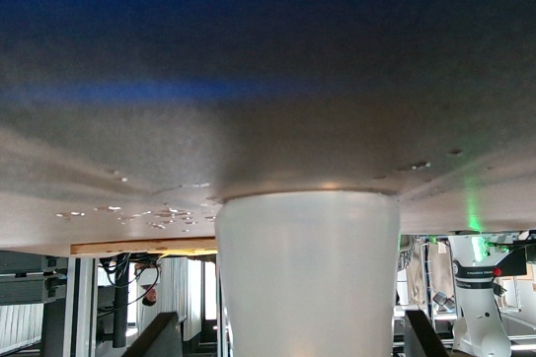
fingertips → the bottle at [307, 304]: 52 mm
